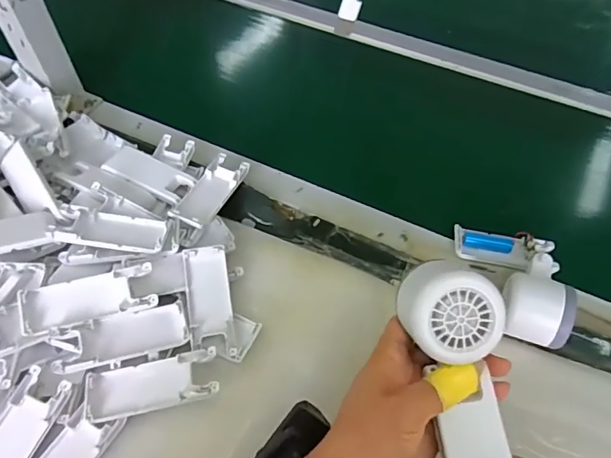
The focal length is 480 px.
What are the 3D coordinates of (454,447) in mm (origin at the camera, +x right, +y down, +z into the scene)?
(90, 132, 285)

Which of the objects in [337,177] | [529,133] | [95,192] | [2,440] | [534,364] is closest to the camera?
[2,440]

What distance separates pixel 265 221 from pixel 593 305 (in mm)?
342

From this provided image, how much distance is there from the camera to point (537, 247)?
1.622 ft

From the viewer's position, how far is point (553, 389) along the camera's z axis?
40.9 cm

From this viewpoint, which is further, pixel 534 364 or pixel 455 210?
pixel 455 210

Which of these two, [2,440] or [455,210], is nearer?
[2,440]

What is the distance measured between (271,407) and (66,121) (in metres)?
0.416

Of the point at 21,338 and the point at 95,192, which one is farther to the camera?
the point at 95,192

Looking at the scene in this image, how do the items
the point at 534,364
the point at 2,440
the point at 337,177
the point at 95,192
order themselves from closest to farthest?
the point at 2,440, the point at 534,364, the point at 95,192, the point at 337,177

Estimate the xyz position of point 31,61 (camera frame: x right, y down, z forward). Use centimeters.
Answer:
(-32.0, -19.7, 56.7)

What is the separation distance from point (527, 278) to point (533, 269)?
0.071ft

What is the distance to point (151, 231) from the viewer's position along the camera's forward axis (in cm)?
45.3

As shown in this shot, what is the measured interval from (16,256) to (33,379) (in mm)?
114

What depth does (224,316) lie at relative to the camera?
430mm

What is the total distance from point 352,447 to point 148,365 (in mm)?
203

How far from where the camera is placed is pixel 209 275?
44.4 centimetres

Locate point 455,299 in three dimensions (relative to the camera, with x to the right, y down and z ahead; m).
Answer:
(0.089, 0.042, 0.280)

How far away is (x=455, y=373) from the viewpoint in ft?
0.950

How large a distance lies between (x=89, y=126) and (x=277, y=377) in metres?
0.378

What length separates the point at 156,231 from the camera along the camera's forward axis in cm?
45.2

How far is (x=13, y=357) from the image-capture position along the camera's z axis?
1.293ft

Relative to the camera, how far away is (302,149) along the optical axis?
87.6cm
